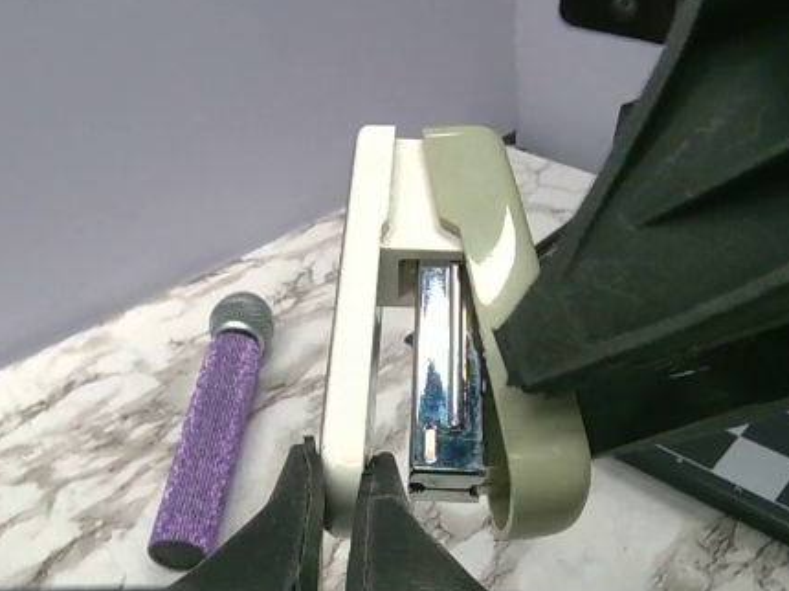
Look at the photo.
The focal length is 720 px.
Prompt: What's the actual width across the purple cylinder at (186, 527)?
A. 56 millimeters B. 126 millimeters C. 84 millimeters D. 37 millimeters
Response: D

